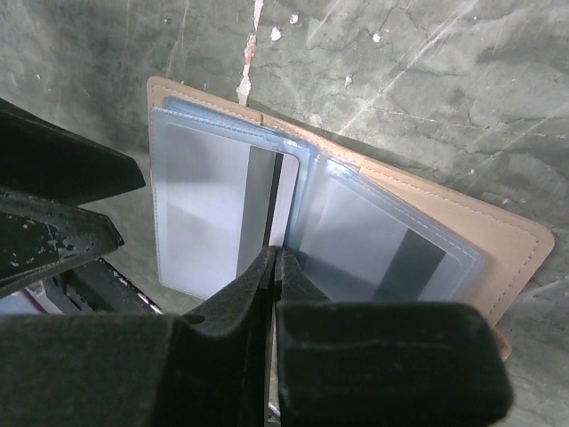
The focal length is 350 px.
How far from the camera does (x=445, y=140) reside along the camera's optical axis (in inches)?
4.09

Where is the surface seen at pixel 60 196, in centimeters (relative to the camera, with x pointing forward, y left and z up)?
(15.2, 10.1, 0.7)

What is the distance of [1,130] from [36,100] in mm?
110

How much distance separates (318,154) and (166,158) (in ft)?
0.22

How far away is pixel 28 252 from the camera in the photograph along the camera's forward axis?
110mm

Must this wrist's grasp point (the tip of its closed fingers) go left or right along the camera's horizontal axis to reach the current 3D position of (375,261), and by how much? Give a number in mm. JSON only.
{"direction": "right", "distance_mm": 33}

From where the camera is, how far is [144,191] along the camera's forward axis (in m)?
0.20

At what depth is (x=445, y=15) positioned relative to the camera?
0.09 m

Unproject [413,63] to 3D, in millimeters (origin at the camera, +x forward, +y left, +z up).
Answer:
(100, -35, 42)

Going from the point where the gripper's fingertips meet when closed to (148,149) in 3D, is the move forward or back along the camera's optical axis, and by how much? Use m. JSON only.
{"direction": "forward", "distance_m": 0.032}

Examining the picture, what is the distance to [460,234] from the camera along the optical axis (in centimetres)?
10.8

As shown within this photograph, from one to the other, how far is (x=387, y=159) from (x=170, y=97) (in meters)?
0.10

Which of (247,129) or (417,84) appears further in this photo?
(247,129)

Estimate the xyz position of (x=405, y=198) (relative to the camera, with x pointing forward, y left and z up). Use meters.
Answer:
(0.114, -0.037, 0.004)

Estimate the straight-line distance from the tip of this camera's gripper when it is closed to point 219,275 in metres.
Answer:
0.04

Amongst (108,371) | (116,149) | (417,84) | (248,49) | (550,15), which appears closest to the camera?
(108,371)

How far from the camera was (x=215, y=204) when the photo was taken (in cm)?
15.0

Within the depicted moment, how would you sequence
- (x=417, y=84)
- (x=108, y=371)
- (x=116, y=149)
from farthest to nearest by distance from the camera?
(x=116, y=149) > (x=417, y=84) > (x=108, y=371)

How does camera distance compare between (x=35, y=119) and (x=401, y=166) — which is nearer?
(x=401, y=166)

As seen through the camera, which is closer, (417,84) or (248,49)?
(417,84)

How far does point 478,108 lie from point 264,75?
0.07m

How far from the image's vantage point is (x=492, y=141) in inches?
3.83

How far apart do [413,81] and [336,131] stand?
0.03 m

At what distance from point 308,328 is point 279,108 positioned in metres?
0.11

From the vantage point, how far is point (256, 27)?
0.400 ft

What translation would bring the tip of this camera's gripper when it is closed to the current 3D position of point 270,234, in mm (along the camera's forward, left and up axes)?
(-4, 5, 7)

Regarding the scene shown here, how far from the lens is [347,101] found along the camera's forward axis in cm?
11.5
